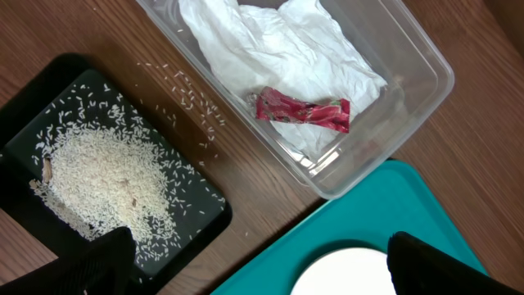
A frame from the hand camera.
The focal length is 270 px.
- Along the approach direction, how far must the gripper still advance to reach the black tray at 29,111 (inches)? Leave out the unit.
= 9.4
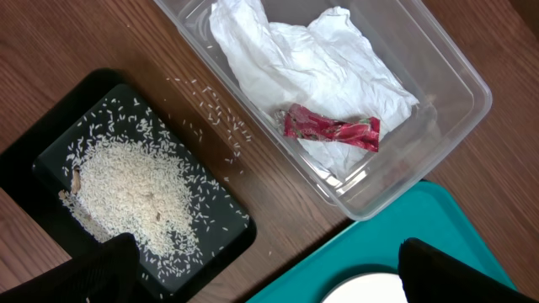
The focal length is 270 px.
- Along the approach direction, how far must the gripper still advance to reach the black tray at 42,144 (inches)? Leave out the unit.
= 9.5
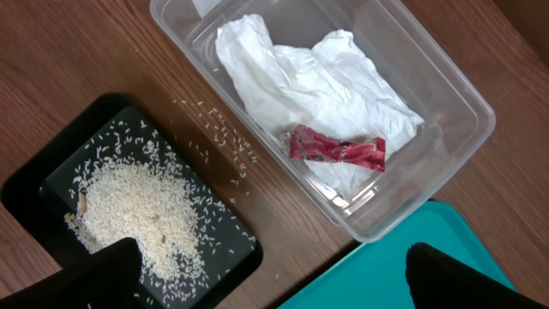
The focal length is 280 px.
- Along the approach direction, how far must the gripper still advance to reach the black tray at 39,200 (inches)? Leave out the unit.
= 8.6
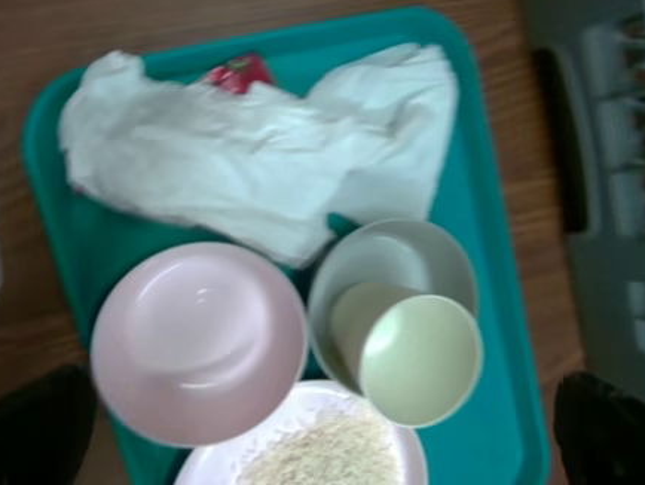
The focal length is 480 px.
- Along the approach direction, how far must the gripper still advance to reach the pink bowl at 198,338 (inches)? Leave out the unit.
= 7.0
